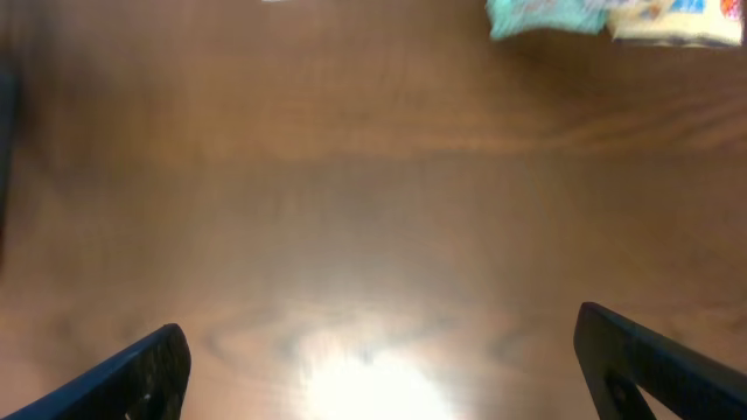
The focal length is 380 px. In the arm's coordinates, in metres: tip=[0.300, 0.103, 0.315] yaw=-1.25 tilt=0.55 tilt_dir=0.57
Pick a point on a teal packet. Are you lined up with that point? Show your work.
Teal packet: at (566, 18)
Going straight down, the gripper lands at: (415, 270)
Offset right in the picture ≈ 0.157 m
Offset up in the picture ≈ 0.257 m
Picture right, in the arm's axes = (cos(yaw), sin(yaw)) = (cos(-1.25), sin(-1.25)) = (0.315, -0.949)
Picture up, in the arm's axes = (-sin(yaw), cos(yaw)) = (0.949, 0.315)
Move = offset right × picture right + offset up × picture up = 0.157 × (0.315, -0.949) + 0.257 × (0.949, 0.315) = (0.293, -0.068) m
Target = tip + move = (0.300, 0.103) + (0.293, -0.068) = (0.593, 0.035) m
Distance to move = √(0.293² + (-0.068)²) = 0.301 m
Lined up (within 0.02 m)? 0.301 ≥ 0.02, so no
